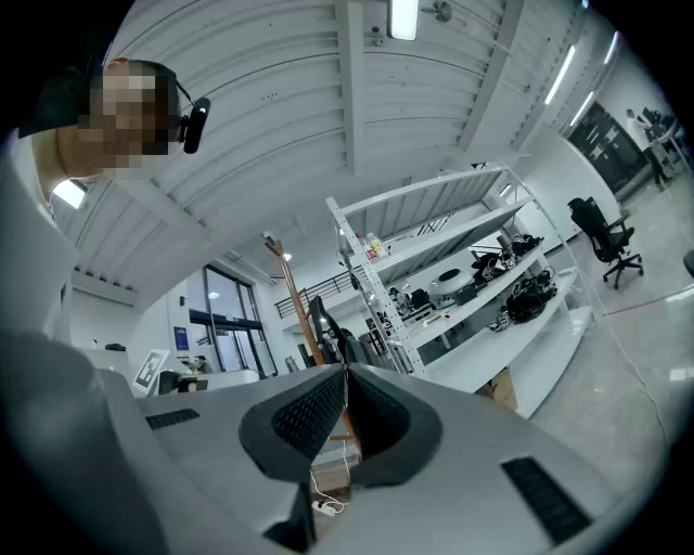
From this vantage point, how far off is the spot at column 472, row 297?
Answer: approximately 2.8 feet
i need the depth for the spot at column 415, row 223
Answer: approximately 5.1 feet
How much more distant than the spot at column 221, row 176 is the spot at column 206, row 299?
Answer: approximately 7.6 feet
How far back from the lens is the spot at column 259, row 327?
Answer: approximately 16.7 feet
